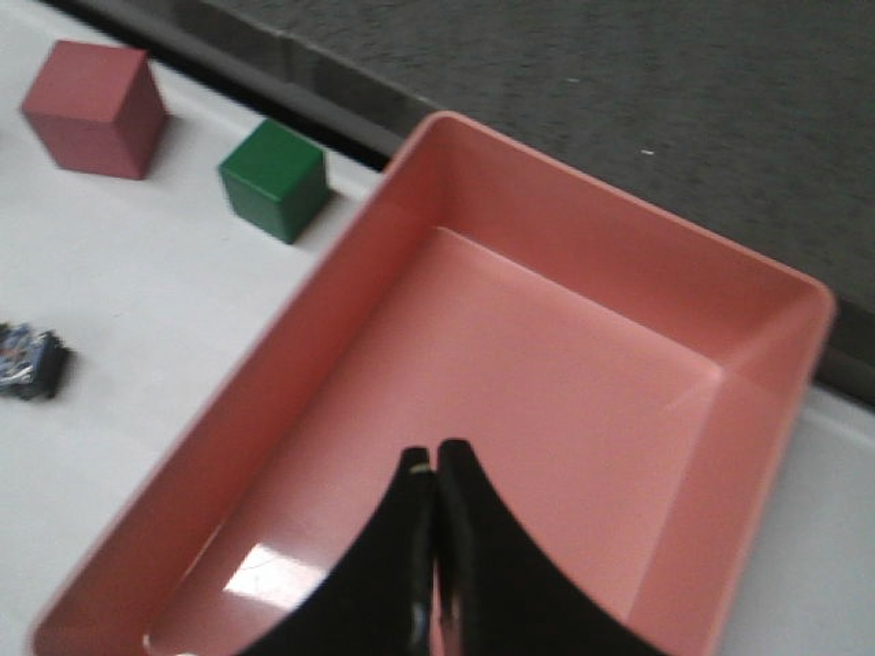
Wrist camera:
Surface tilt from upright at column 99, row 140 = 1°
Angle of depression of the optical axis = 64°
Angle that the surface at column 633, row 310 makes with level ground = 88°
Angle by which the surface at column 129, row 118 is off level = 90°
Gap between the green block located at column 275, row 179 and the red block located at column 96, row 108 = 2.6 in
